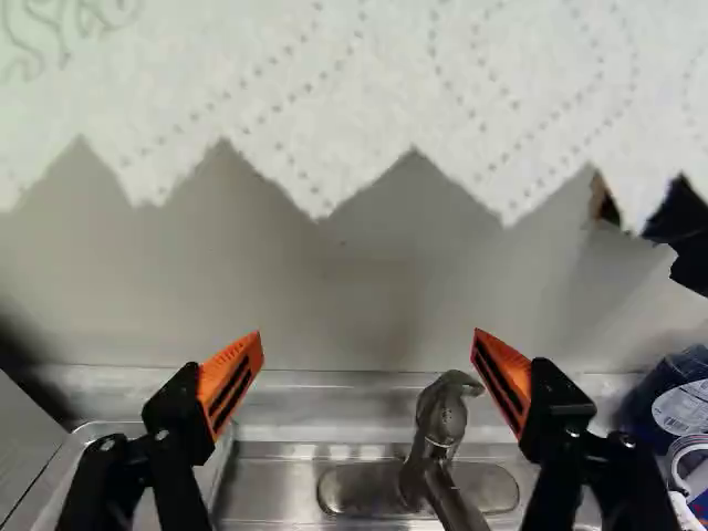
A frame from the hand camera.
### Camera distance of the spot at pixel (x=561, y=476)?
The depth is 0.089 metres.

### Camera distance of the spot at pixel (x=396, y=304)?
The depth is 0.316 metres.

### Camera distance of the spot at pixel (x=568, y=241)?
The depth is 0.270 metres.

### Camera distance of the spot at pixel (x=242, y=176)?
The depth is 0.232 metres.

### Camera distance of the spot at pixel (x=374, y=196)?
The depth is 0.242 metres.

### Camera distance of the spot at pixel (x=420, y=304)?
The depth is 0.316 metres.

